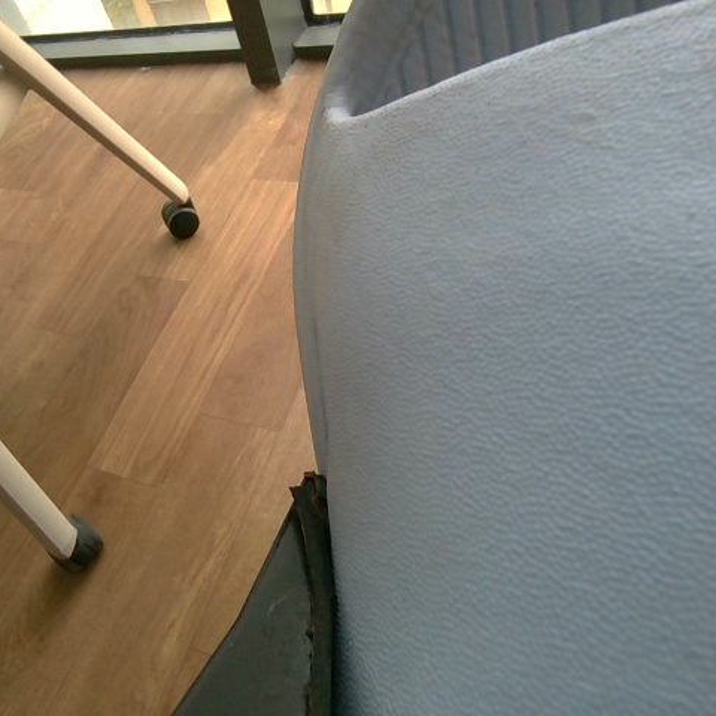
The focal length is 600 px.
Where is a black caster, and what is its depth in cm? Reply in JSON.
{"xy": [182, 220], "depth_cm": 93.5}
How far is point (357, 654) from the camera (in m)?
0.071
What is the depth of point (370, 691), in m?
0.068
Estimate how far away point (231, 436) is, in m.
0.701
